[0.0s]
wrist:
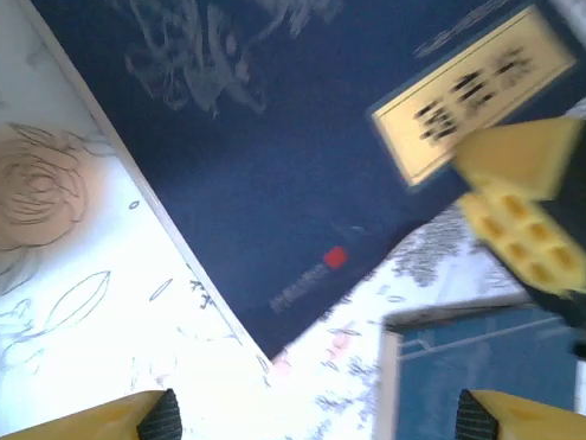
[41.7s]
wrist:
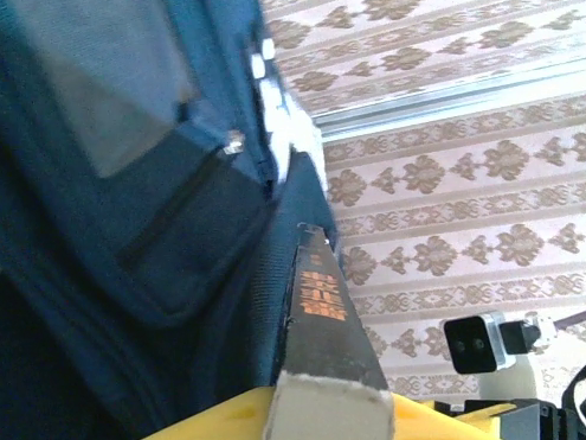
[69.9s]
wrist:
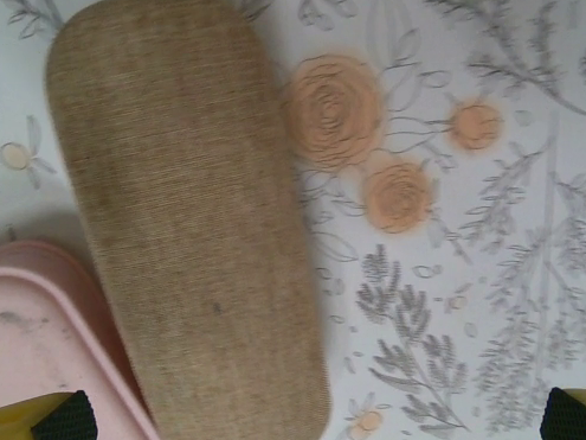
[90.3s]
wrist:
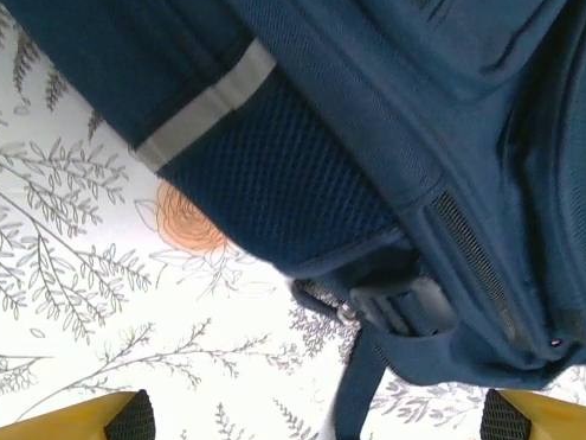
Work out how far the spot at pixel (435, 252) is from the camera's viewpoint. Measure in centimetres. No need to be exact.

14 cm, roughly.

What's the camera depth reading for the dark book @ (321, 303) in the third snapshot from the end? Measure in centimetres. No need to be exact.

It's roughly 9 cm from the lens.

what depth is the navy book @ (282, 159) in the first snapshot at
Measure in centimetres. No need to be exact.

Roughly 15 cm from the viewpoint.

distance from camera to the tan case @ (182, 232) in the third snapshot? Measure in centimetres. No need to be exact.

That's 13 cm.

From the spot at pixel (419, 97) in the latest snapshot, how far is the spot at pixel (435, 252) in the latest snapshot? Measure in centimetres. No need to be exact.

Straight line: 5 cm.

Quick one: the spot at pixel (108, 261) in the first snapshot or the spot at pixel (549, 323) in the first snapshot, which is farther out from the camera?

The more distant is the spot at pixel (549, 323) in the first snapshot.

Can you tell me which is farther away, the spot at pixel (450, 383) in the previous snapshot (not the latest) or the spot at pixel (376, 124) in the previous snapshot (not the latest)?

The farther one is the spot at pixel (450, 383) in the previous snapshot (not the latest).

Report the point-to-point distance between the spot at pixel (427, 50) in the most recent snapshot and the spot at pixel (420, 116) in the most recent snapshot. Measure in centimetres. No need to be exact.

Roughly 2 cm.

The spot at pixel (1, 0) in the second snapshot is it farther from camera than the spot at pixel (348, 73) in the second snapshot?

nope

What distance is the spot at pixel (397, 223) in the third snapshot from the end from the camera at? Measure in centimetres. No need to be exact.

Somewhere near 80 cm.

